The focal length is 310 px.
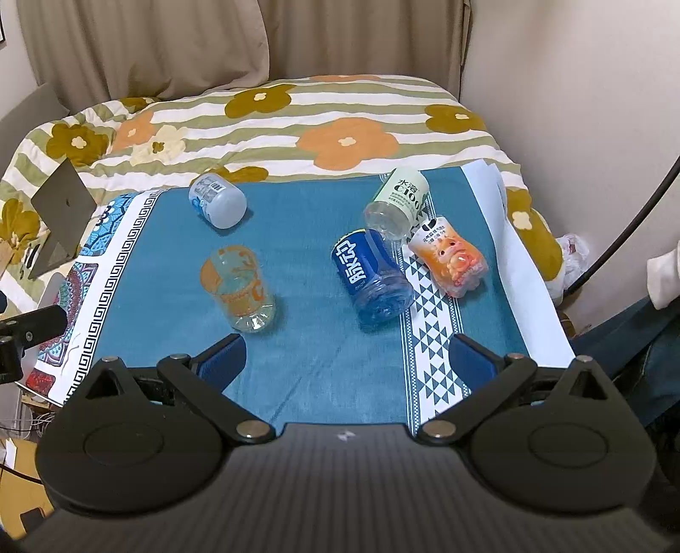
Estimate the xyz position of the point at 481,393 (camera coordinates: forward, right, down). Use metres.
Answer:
(0.067, 0.033, 0.032)

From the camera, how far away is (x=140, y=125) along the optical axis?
1.04 metres

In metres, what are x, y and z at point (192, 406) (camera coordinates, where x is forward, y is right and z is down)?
(0.064, -0.036, 0.035)

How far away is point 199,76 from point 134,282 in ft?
4.28

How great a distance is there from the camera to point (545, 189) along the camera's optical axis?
0.84 meters

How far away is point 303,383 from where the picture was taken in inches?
11.71

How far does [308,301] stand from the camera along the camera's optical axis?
0.36m

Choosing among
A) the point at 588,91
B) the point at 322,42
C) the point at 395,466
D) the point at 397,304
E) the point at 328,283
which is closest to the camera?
the point at 395,466

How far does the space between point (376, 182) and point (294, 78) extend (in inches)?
45.63

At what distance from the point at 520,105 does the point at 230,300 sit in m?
1.09

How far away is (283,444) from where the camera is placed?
0.171ft

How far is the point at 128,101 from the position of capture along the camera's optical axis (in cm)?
117.9

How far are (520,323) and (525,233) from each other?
1.106ft

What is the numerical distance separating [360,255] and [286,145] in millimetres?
680

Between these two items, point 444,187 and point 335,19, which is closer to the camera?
point 444,187

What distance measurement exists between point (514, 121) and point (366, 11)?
806 millimetres

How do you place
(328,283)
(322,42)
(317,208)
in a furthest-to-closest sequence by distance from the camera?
(322,42)
(317,208)
(328,283)

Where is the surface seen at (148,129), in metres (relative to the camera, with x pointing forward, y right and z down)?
(1.024, -0.789, -0.535)

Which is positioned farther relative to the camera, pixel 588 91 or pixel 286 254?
pixel 588 91

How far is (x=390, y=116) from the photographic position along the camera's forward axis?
964 millimetres

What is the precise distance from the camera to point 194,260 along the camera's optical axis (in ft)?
1.30

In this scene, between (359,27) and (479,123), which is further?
(359,27)

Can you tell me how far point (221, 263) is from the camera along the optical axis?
0.30m
